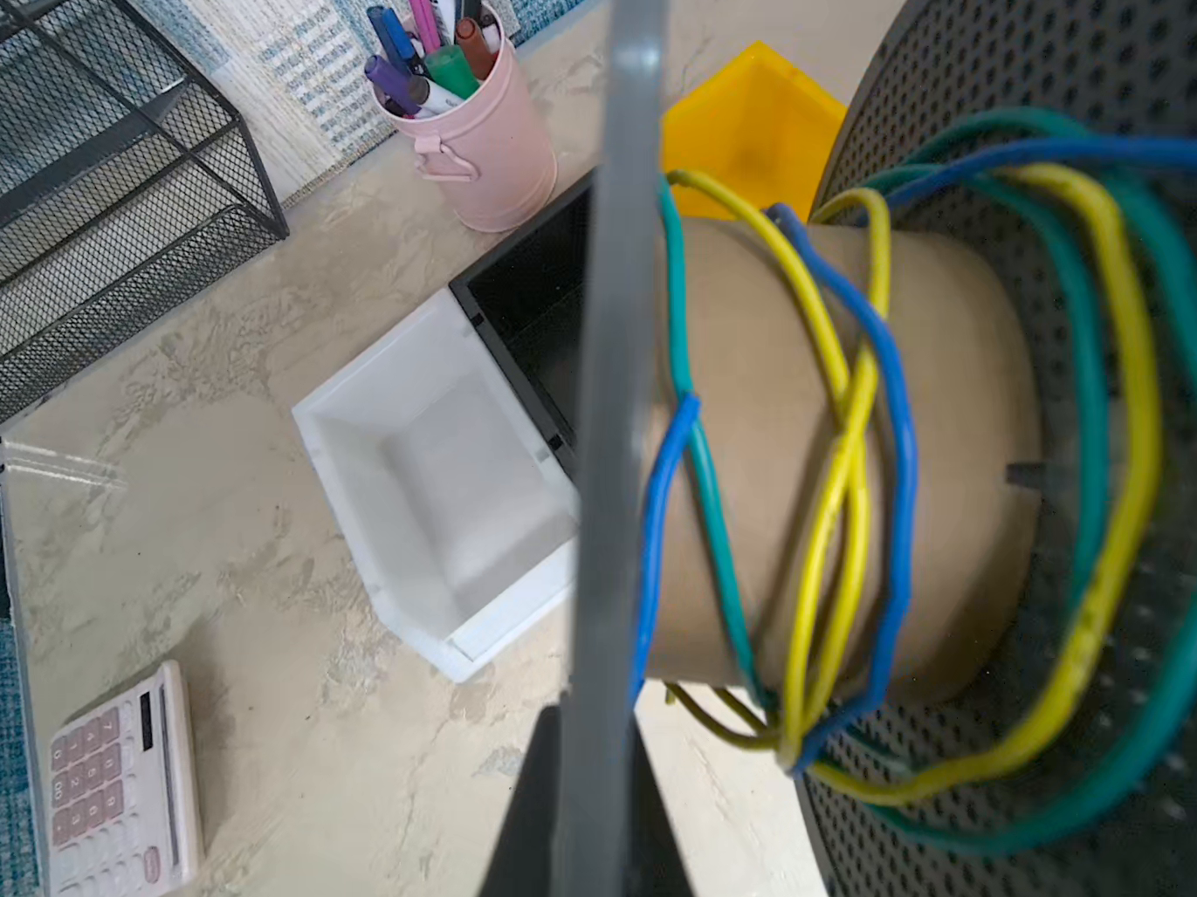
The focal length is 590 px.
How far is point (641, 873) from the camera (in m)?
0.07
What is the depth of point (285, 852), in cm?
36.7
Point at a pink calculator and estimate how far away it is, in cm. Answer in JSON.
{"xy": [121, 760], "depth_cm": 38.5}
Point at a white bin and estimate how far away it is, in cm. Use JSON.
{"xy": [453, 498], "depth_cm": 40.7}
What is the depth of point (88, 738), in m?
0.40
